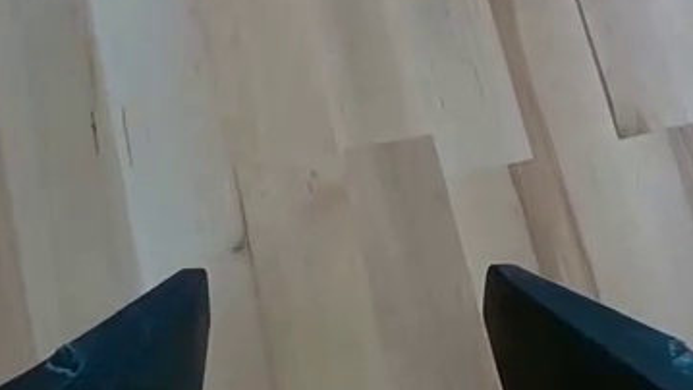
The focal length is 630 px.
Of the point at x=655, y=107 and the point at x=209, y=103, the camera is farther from the point at x=655, y=107.
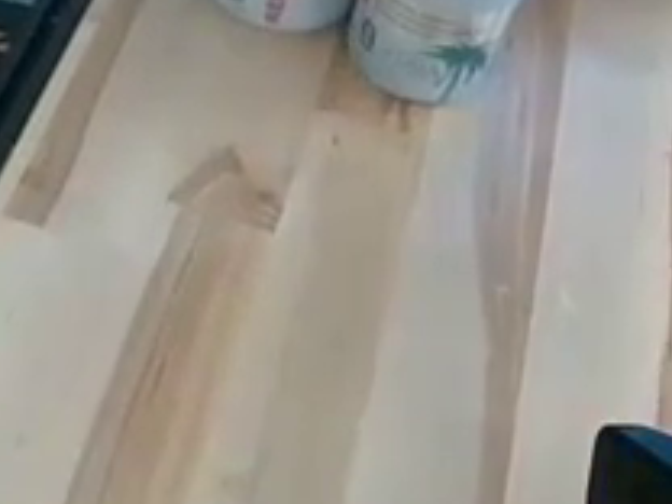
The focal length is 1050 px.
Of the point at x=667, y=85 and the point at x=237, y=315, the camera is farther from the point at x=667, y=85.
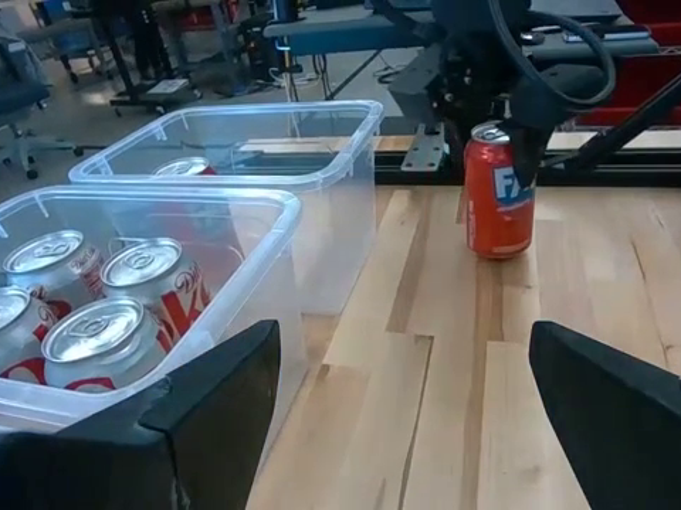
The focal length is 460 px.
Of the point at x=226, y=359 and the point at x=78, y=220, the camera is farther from the point at x=78, y=220.
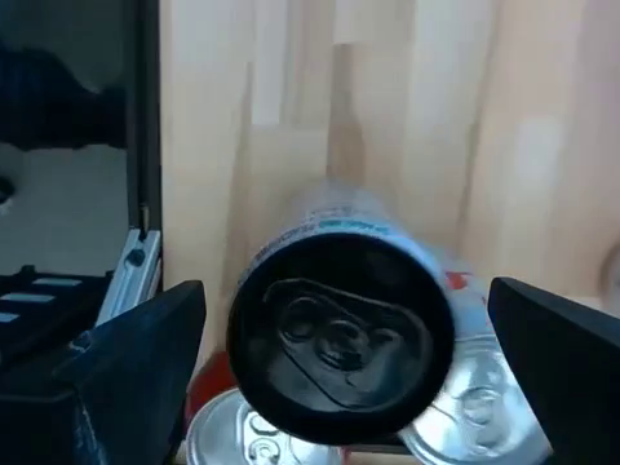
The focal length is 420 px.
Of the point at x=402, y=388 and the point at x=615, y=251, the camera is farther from the point at x=615, y=251.
